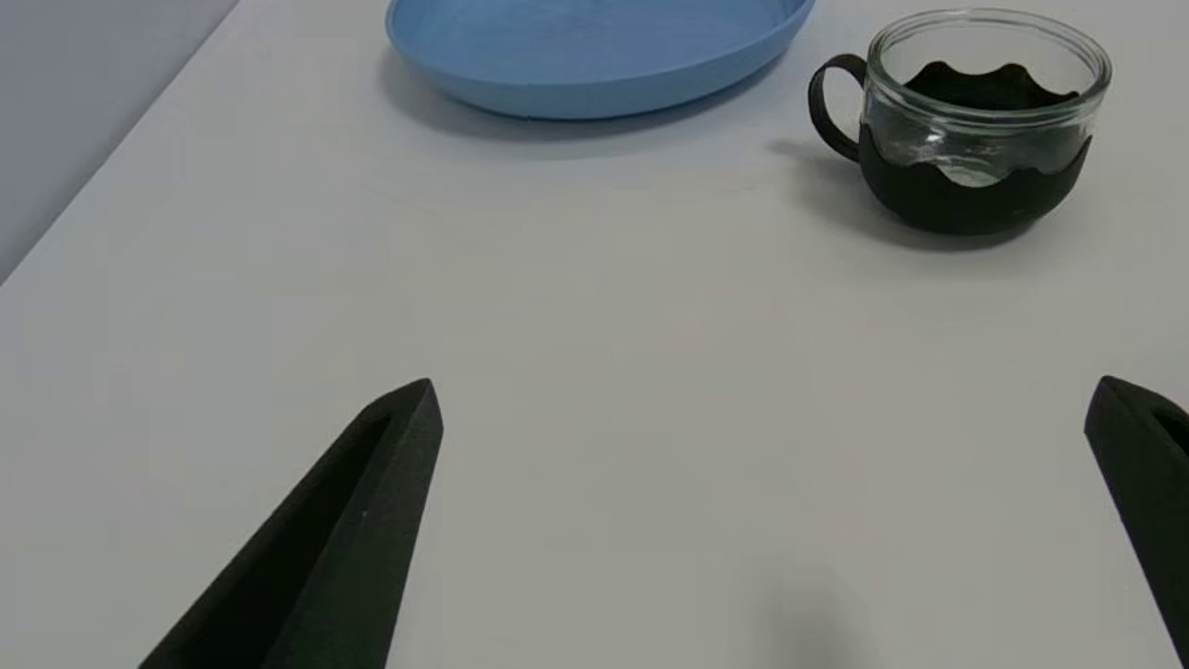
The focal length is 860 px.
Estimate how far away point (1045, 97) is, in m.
0.288
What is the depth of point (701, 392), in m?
0.254
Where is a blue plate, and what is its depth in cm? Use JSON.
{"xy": [546, 35], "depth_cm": 42.3}
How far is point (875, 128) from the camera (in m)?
0.278
